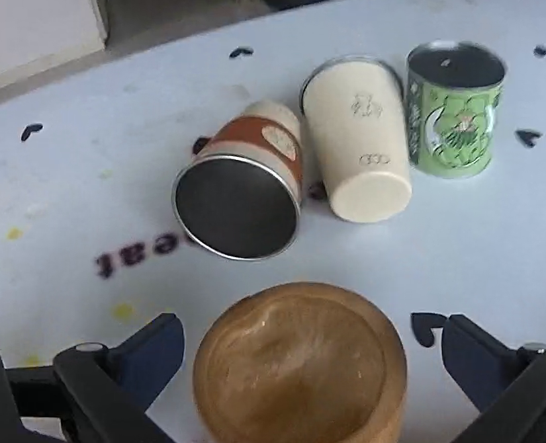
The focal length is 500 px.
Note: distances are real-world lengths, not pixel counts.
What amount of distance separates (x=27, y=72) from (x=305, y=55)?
2.292m

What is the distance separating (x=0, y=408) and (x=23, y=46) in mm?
2629

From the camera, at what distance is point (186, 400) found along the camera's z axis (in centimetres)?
26.8

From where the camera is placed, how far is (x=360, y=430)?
0.123 metres

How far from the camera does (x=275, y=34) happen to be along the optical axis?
1.852 feet

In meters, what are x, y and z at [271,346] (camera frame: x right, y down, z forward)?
(-0.001, 0.035, 0.136)

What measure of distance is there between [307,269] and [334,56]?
284 millimetres

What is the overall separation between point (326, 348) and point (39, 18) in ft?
8.385

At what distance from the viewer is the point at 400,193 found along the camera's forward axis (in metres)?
0.313

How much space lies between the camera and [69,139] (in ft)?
1.540

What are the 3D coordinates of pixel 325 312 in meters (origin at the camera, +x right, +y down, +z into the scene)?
(0.014, 0.025, 0.134)

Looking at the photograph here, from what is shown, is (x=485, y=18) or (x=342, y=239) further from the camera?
(x=485, y=18)

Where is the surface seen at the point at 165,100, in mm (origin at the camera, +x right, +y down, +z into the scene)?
(-112, -123, 492)

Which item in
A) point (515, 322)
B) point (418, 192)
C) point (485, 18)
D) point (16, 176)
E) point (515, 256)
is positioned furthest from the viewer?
point (485, 18)

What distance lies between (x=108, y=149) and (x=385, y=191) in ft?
0.882

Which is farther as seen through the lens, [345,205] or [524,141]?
[524,141]

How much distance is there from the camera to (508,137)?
15.12 inches

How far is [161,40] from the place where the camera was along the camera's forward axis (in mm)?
2343

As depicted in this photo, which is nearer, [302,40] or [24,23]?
[302,40]

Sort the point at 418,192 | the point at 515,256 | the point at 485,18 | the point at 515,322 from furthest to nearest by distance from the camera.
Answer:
the point at 485,18, the point at 418,192, the point at 515,256, the point at 515,322

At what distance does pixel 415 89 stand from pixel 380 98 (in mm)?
26

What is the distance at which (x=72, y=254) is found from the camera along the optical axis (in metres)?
0.359

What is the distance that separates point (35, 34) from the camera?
2184mm
